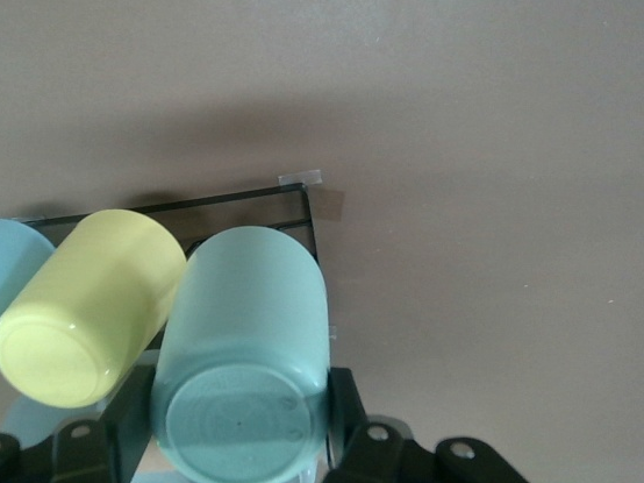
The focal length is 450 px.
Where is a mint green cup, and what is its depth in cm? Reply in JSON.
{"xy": [242, 392], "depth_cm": 13.2}
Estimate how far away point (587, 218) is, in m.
0.325
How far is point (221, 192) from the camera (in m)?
0.328
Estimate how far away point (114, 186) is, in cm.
33.0
